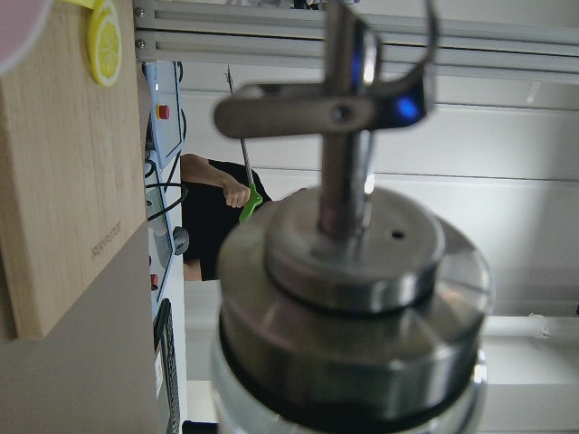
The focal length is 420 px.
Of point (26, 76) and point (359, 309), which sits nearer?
point (359, 309)

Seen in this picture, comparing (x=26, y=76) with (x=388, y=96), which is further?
(x=26, y=76)

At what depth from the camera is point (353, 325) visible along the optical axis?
12.3 cm

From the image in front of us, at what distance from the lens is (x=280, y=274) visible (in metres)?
0.132

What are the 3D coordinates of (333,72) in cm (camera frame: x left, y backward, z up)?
(-1.2, -11.8, 4.0)

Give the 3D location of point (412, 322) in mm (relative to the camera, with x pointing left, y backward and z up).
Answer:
(-36, -124, -32)

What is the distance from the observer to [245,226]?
0.162 metres

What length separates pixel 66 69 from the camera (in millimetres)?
295

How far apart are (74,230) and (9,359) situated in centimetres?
9.7

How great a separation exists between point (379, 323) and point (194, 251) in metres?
1.519

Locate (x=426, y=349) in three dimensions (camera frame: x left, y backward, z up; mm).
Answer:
(-38, -118, -38)

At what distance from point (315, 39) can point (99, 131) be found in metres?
0.262

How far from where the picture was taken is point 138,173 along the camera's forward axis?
1.534 feet

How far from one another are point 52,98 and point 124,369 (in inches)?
13.45

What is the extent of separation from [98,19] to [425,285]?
321 millimetres

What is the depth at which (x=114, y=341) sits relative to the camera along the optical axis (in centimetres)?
45.7

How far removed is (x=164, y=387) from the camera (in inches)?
33.62

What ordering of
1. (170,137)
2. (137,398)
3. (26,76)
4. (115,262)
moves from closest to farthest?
(26,76) < (115,262) < (137,398) < (170,137)

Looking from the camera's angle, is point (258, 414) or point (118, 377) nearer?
point (258, 414)

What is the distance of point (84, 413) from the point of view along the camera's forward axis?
15.24 inches

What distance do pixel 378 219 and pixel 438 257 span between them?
0.081ft

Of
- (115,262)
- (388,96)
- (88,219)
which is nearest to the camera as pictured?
(388,96)

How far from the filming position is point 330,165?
0.129 m
